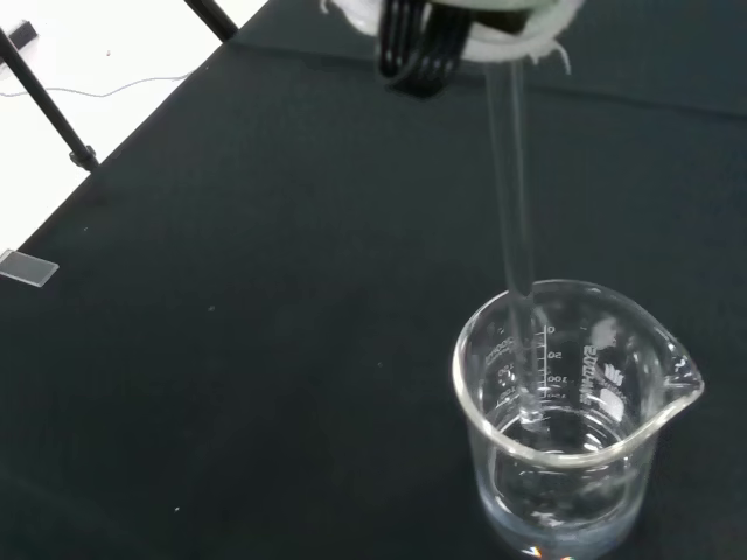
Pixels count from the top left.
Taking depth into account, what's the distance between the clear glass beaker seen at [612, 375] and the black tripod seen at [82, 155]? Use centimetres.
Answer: 98.3
